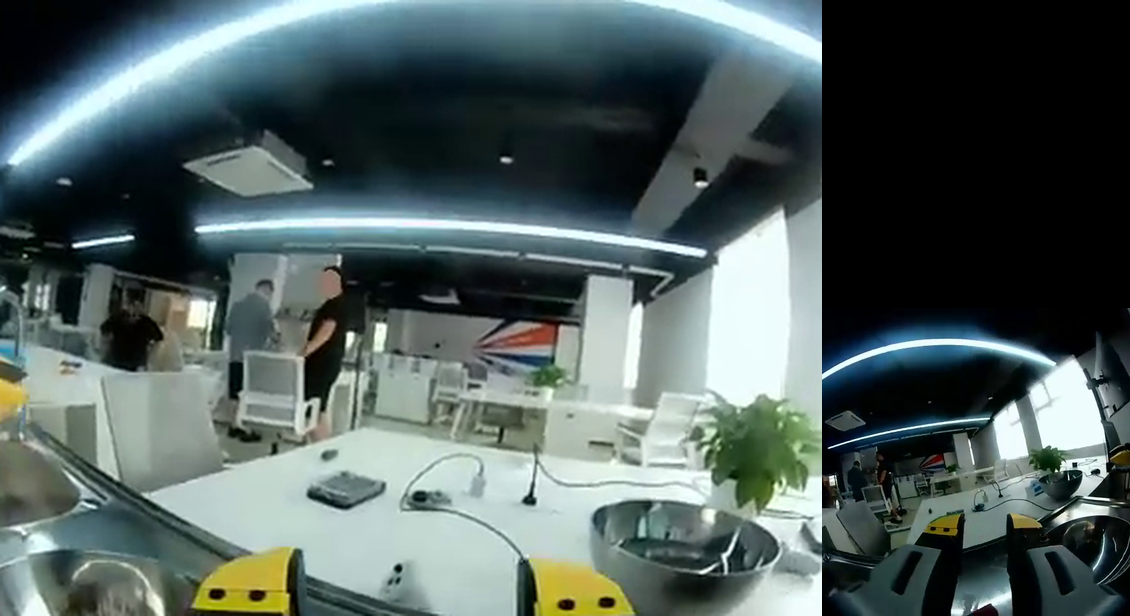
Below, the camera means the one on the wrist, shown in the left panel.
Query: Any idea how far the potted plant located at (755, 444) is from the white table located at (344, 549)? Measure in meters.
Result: 0.84 metres or so.
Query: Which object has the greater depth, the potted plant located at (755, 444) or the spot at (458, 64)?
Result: The spot at (458, 64) is deeper.
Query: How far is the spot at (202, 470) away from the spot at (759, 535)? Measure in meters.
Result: Straight line: 1.46 metres.
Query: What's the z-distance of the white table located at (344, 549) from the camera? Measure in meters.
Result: Approximately 0.56 metres.
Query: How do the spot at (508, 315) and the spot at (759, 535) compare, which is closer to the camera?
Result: The spot at (759, 535) is in front.
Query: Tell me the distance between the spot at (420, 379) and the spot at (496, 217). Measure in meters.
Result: Roughly 2.22 metres.
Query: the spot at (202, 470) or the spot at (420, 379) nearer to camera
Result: The spot at (202, 470) is the nearer one.
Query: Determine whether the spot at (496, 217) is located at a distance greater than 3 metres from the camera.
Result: yes
